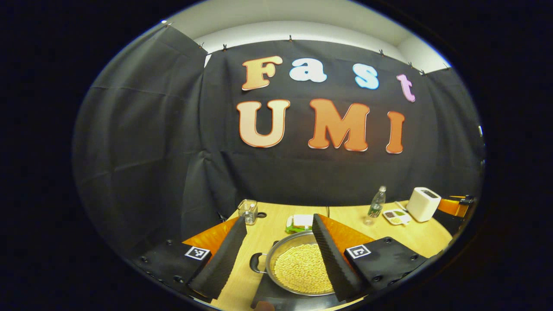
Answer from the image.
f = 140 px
[request] Point column 352, row 234 or point column 238, row 77: which one is farther away from the camera?
[reply] point column 238, row 77
[request] Point column 176, row 158 or point column 360, row 245: which one is farther away from the camera?
[reply] point column 176, row 158
[request] Point column 353, row 202 or point column 378, row 197: which one is farther away from the camera?
[reply] point column 353, row 202
[request] From the camera, how far is point column 317, row 113? (Unit: mm)
[reply] 712 millimetres
[request] Next, the distance between point column 238, row 77 and point column 352, row 234. (Unit: mm)
[reply] 1033 millimetres
